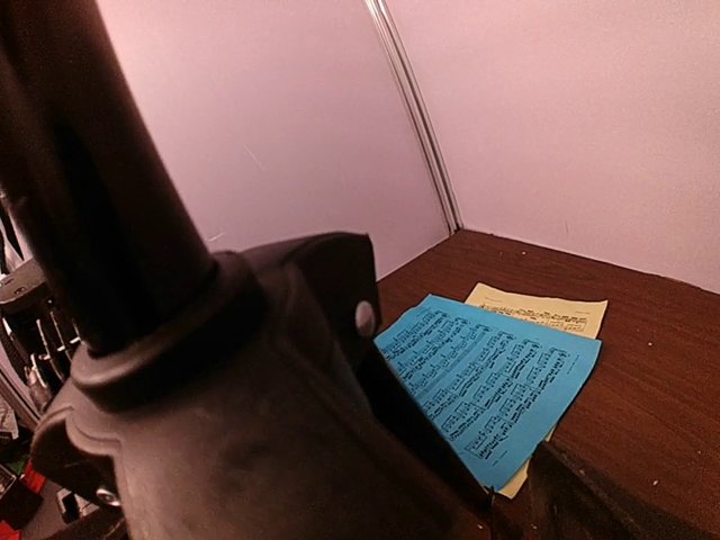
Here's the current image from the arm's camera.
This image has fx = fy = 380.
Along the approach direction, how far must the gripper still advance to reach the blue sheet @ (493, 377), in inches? ~10.7 in.
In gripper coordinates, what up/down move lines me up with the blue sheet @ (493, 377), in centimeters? Down 19.7 cm.
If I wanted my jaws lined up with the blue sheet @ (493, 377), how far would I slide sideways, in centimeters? Right 14.8 cm.
